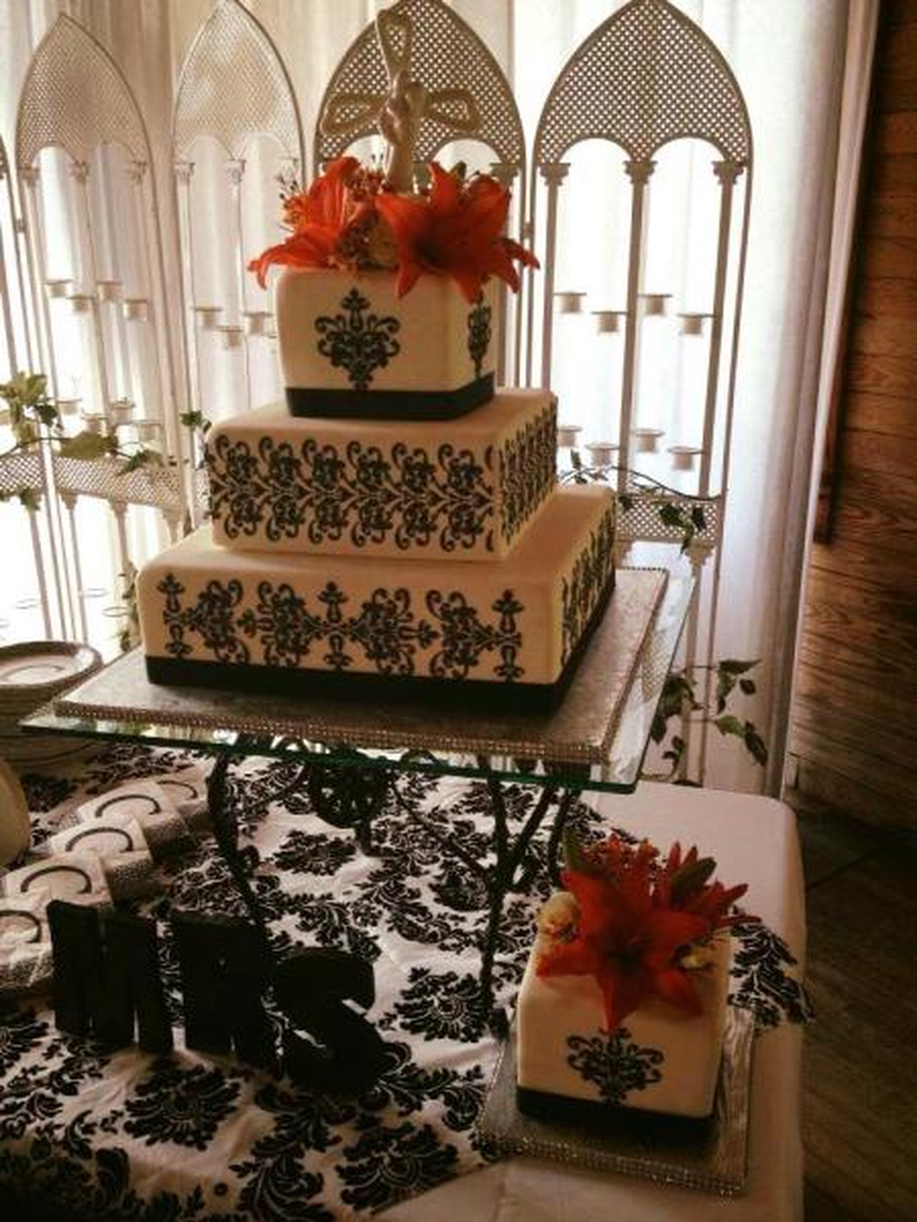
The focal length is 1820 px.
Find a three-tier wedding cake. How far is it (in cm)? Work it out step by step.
Location: (388, 471)
Opposite edges: (369, 697), (418, 86)
Apparent span = sqrt((418 - 369)^2 + (697 - 86)^2) = 613 px
True span: about 50.1 cm
Depth = focal length * true span / apparent span = 1820 * 50.1 / 613 = 148.7 cm
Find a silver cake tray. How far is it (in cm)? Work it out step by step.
Location: (638, 1129)
Opposite edges: (479, 1131), (746, 1125)
Apparent span = sqrt((746 - 479)^2 + (1131 - 1125)^2) = 267 px
True span: about 21.7 cm
Depth = focal length * true span / apparent span = 1820 * 21.7 / 267 = 147.9 cm
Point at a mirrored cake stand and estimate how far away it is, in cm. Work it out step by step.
Location: (414, 740)
Opposite edges: (23, 728), (646, 728)
Apparent span = 646 - 23 = 623 px
True span: about 51.6 cm
Depth = focal length * true span / apparent span = 1820 * 51.6 / 623 = 150.7 cm
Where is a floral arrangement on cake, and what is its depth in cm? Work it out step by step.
Location: (400, 229)
Opposite edges: (284, 218), (534, 257)
Apparent span = sqrt((534 - 284)^2 + (257 - 218)^2) = 253 px
True span: about 20.2 cm
Depth = focal length * true span / apparent span = 1820 * 20.2 / 253 = 145.3 cm
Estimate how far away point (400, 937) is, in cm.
177.1
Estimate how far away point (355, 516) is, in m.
1.498
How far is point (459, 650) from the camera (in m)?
1.482
